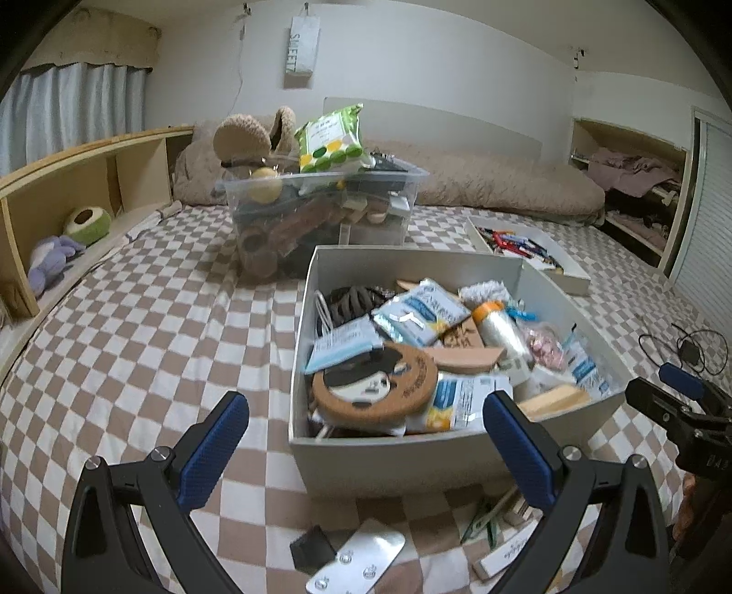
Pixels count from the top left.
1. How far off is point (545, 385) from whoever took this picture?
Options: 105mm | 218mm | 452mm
218mm
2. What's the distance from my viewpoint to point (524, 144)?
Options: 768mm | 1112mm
1112mm
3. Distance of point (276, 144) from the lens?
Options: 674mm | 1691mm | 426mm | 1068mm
426mm
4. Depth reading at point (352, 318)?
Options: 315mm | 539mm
315mm
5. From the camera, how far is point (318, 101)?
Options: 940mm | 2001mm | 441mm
940mm
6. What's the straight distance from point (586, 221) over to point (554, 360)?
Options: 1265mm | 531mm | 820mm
1265mm
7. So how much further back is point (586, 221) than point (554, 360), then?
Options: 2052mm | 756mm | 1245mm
756mm
